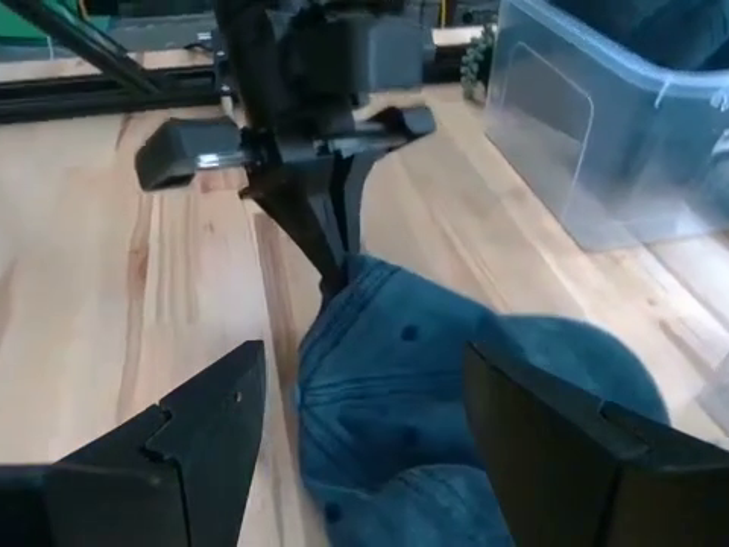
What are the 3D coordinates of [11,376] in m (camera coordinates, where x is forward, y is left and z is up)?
(0.296, 0.227, -0.066)

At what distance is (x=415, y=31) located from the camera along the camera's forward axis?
22.7 cm

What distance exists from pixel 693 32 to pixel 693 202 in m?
0.122

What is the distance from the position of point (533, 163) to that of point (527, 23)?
116 mm

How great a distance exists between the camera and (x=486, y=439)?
3.72 inches

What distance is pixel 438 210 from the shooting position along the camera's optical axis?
0.442 metres

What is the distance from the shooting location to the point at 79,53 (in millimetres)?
485

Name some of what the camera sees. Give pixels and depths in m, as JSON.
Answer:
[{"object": "hat", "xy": [438, 395], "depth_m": 0.239}]

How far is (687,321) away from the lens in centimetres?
36.4

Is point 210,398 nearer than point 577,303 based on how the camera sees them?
Yes

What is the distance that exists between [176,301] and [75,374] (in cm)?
8.2

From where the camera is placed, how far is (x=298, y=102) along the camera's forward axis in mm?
242

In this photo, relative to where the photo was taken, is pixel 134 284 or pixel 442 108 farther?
pixel 442 108

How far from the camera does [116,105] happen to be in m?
0.540

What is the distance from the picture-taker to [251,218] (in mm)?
422

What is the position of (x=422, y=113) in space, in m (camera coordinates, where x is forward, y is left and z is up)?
(0.308, -0.035, 0.099)

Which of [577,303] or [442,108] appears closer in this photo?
[577,303]

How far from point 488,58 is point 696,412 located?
42.1 centimetres
